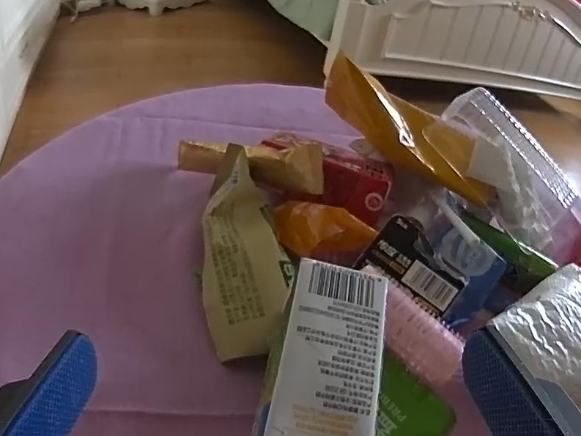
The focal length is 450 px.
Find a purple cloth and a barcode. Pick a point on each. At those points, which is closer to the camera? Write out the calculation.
Purple cloth: pixel (95, 238), depth: about 26.0 cm
Barcode: pixel (345, 285), depth: about 18.1 cm
Compare the depths: 18.1 < 26.0
Closer: barcode
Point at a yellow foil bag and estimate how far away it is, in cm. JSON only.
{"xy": [388, 121], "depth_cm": 28.4}
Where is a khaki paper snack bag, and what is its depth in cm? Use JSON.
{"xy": [238, 267], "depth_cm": 25.5}
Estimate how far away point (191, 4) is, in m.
2.592
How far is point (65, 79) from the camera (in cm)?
166.2
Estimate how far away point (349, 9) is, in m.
1.456
